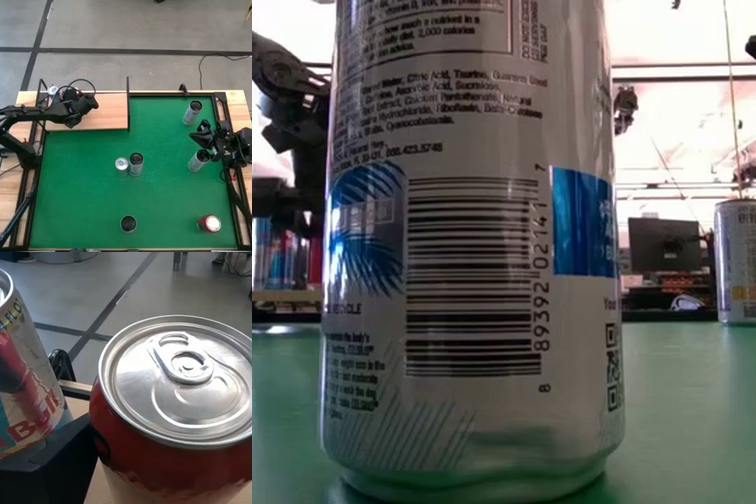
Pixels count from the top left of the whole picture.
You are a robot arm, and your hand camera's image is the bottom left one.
Input: Please tell me the depth of the red can seen at (185, 392) as seen from the camera. (in cm) Digits only.
Output: 7.0
Input: Going by the picture from the wrist, should the gripper shift up or shift down to point at the red can seen at (185, 392)?
Output: up
